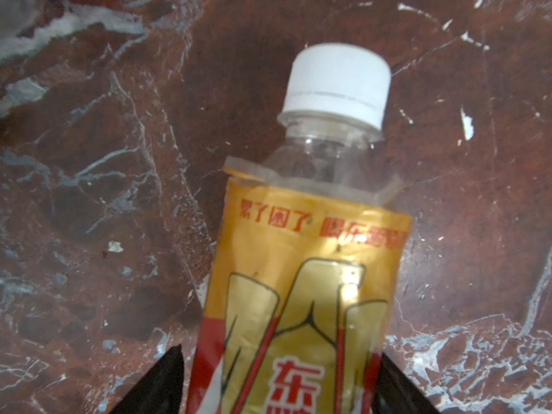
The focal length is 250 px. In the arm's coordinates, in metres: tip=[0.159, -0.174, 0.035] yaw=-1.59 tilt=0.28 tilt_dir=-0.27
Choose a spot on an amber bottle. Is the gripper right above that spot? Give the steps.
Amber bottle: pixel (303, 287)
Spot straight below the gripper: (267, 316)
Error right in the picture ~ 0.006 m
Error up in the picture ~ 0.040 m
Picture right, in the arm's axes = (cos(yaw), sin(yaw)) = (cos(-1.59), sin(-1.59)) = (-0.019, -1.000)
Picture up, in the arm's axes = (-sin(yaw), cos(yaw)) = (1.000, -0.019)
Move = error right * picture right + error up * picture up = 0.006 * (-0.019, -1.000) + 0.040 * (1.000, -0.019) = (0.040, -0.007) m
New position = tip + move = (0.159, -0.174) + (0.040, -0.007) = (0.199, -0.181) m
Distance to move = sqrt(0.040**2 + (-0.007)**2) = 0.041 m
Lined up (within 0.02 m)? 0.041 >= 0.02, so no
